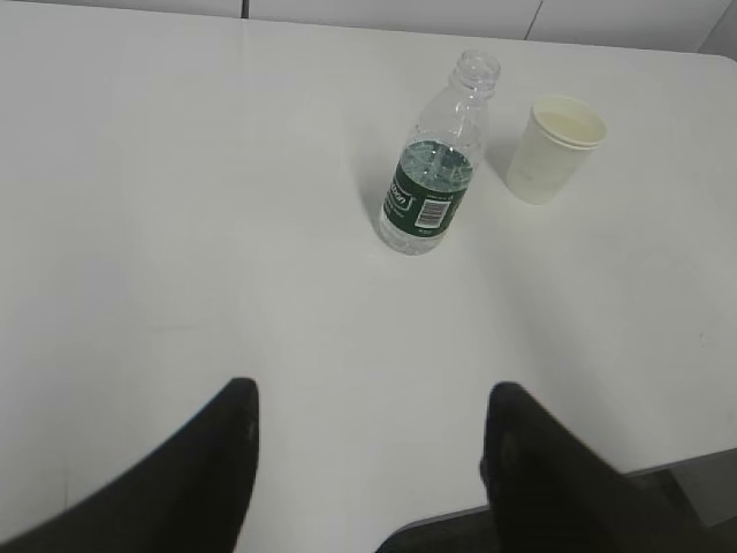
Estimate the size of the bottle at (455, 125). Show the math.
True size ~ 17.0 cm
Opposite edges: (395, 249), (490, 56)
Apparent size = sqrt((490 - 395)**2 + (249 - 56)**2) = 215 px
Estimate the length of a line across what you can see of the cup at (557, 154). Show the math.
True size ~ 6.0 cm
Opposite edges: (526, 128), (575, 170)
Apparent size = sqrt((575 - 526)**2 + (170 - 128)**2) = 65 px
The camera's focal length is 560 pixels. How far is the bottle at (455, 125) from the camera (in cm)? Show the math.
Depth = focal length * true size / apparent size = 560 * 17.0 / 215 = 44.3 cm
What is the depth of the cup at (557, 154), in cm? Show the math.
Depth = focal length * true size / apparent size = 560 * 6.0 / 65 = 51.7 cm
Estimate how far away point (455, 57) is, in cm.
74.9
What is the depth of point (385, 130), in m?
0.604
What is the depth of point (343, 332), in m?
0.419
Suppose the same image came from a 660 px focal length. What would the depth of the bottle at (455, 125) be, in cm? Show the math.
Depth = focal length * true size / apparent size = 660 * 17.0 / 215 = 52.2 cm
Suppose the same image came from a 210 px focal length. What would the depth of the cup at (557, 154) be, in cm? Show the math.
Depth = focal length * true size / apparent size = 210 * 6.0 / 65 = 19.4 cm
